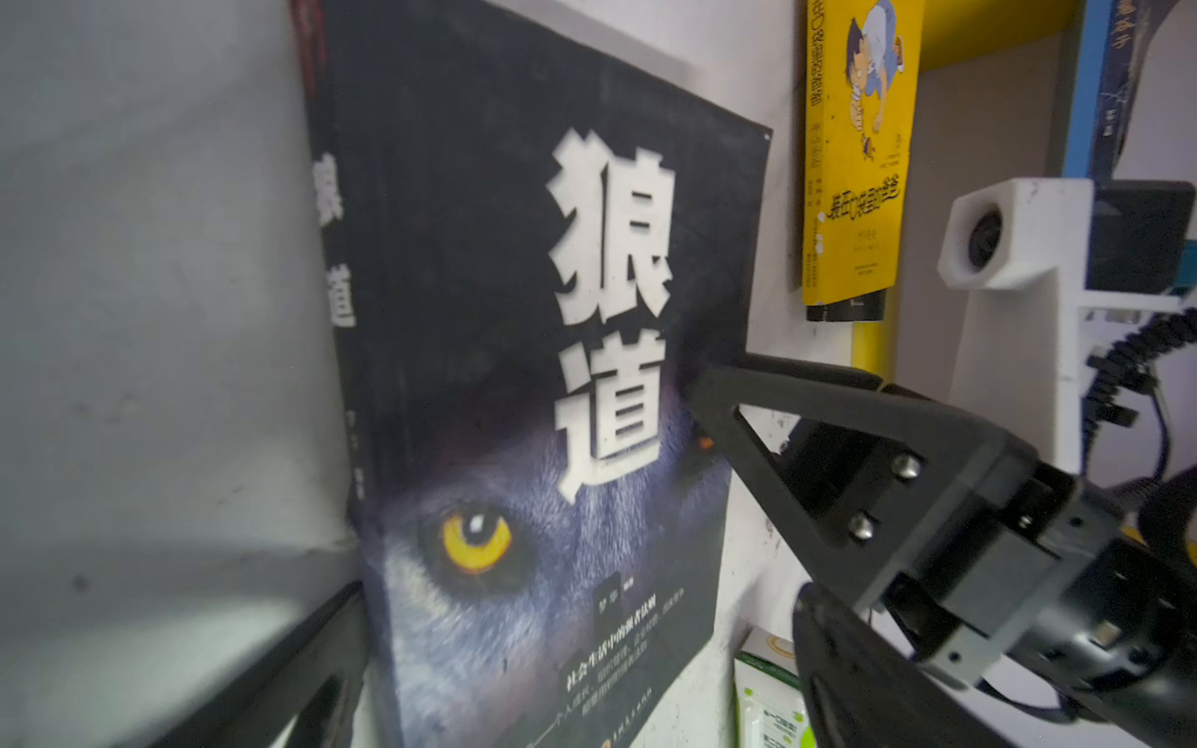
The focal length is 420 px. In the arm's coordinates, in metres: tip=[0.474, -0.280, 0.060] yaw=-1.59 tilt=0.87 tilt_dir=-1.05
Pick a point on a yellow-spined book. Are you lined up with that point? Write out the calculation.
Yellow-spined book: at (862, 35)
Where the gripper would land, going straight down: (516, 569)
Offset right in the image ≈ 0.262 m
Offset up in the image ≈ 0.238 m
Image right, in the arm's axes = (cos(yaw), sin(yaw)) = (cos(-1.59), sin(-1.59)) = (-0.019, -1.000)
Image up, in the arm's axes = (-sin(yaw), cos(yaw)) = (1.000, -0.019)
Move = offset right · image right + offset up · image up = 0.262 · (-0.019, -1.000) + 0.238 · (1.000, -0.019) = (0.233, -0.267) m
Goal = tip + move = (0.474, -0.280) + (0.233, -0.267) = (0.707, -0.547) m
Distance to move = √(0.233² + (-0.267)²) = 0.354 m
Lined up (within 0.02 m)? 0.354 ≥ 0.02, so no
